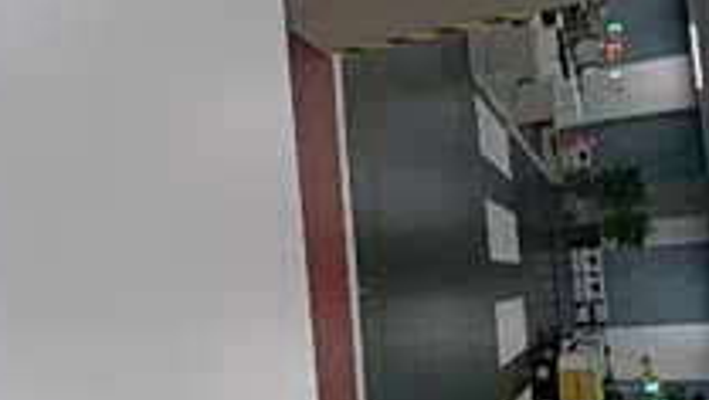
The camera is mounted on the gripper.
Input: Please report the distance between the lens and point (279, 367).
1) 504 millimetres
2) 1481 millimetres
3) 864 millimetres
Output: 1
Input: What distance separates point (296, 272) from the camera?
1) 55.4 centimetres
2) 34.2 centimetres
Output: 1
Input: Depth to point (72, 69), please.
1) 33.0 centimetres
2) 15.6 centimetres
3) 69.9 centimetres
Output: 1
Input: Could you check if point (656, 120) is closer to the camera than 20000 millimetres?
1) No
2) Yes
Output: 2
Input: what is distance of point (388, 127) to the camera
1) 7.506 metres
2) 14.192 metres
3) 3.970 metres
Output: 3
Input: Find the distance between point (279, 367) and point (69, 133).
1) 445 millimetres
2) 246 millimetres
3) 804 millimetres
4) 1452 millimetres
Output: 2
